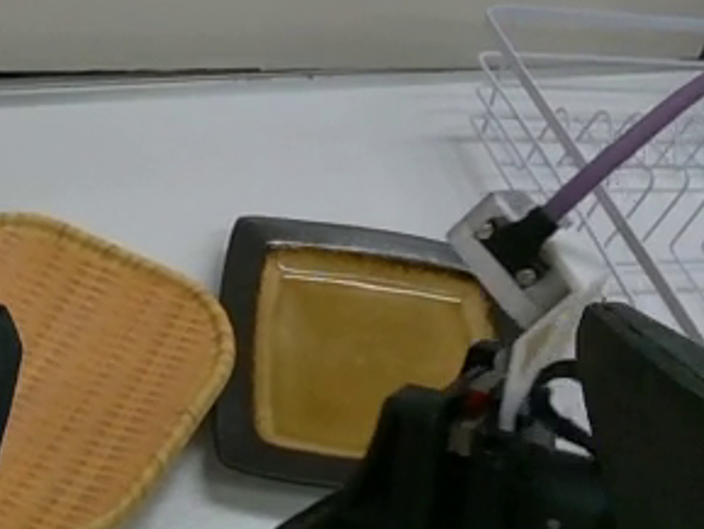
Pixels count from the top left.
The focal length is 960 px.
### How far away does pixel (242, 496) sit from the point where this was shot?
About 0.505m.

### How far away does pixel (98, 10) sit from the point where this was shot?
About 0.704m.

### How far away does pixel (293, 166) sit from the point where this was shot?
About 0.706m.

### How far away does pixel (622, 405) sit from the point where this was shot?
About 0.135m.

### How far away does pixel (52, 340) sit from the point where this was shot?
About 0.529m.

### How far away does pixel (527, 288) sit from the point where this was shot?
About 0.289m.

